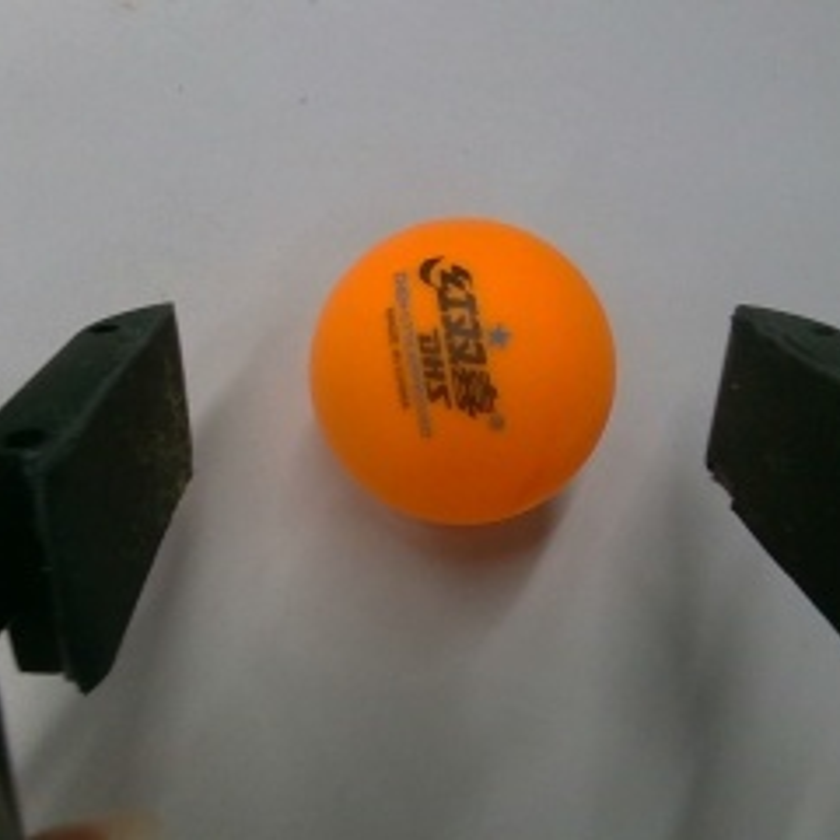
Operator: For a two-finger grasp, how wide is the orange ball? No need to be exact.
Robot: About 36 mm
